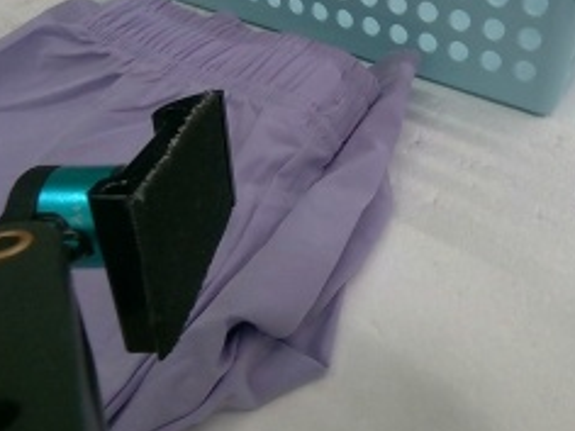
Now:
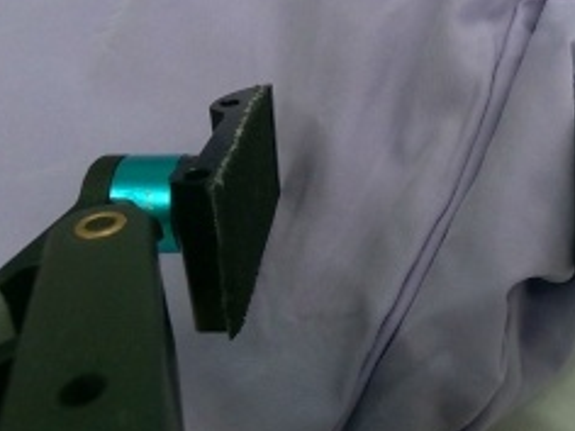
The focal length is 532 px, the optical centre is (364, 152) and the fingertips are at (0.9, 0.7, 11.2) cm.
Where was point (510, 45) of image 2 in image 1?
[267, 197]
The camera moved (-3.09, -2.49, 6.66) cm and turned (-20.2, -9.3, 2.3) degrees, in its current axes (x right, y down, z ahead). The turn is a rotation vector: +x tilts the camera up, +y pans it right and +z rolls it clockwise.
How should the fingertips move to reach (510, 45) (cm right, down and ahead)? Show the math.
In image 1: (267, 197)
Lens distortion: small
With the camera's turn undone = (267, 197) rotated by (20.2, 9.3, -2.3) degrees = (352, 8)
Shift in x = 352 - 510 = -158 px
Pixels from centre = 352 - 364 = -12 px
Depth = (focal length * move right - pixels from centre * move ahead) / shift = (532 * (-3.09) - (-12) * 6.66) / (-158) = (-1643.88 - (-79.92)) / (-158) = -1563.96 / (-158) = 9.9 cm
Right of the camera = (x - centre x) * depth / focal length = (510 - 364) * 9.9 / 532 = 2.7 cm
Down from the camera = (y - centre y) * depth / focal length = (45 - 152) * 9.9 / 532 = -2.0 cm
Offset = (right, down, depth) - fingertips = (2.7, -2.0, 9.9) - (0.9, 0.7, 11.2) = (1.8, -2.7, -1.3) cm
If I closed now, would that point be between the fingertips? no
